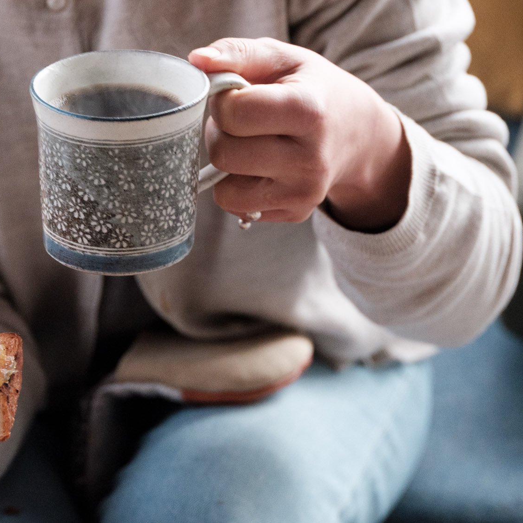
What width must the gripper clear to close on the ceramic mug at 123,161? Reply in plain English.
Answer: The estimated width of the ceramic mug at 123,161 is 8.4cm.
Could you work out the distance between the blue denim jeans at 242,460 and the ceramic mug at 123,161? Reply in plain English.
Answer: The distance separating the blue denim jeans at 242,460 and the ceramic mug at 123,161 is roughly 29.2cm.
Could you estimate how far the blue denim jeans at 242,460 is from the camera? Reply in plain English.
Answer: The depth of the blue denim jeans at 242,460 is 77.1cm.
